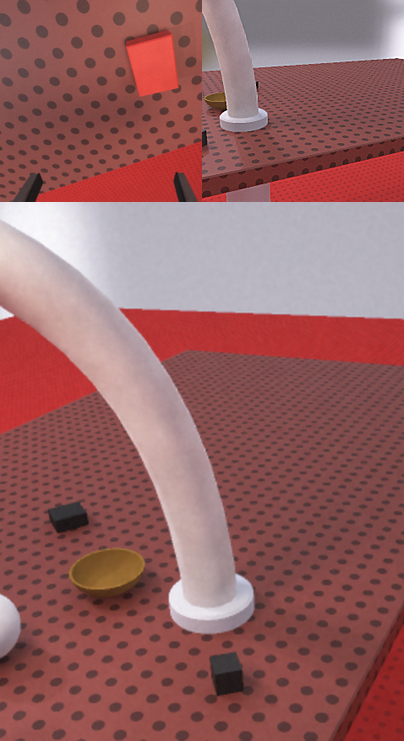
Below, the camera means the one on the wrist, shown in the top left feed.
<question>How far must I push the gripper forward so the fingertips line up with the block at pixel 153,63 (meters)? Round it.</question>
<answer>About 0.08 m.</answer>
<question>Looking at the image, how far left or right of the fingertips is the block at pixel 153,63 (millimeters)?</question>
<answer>Right: 39 mm.</answer>
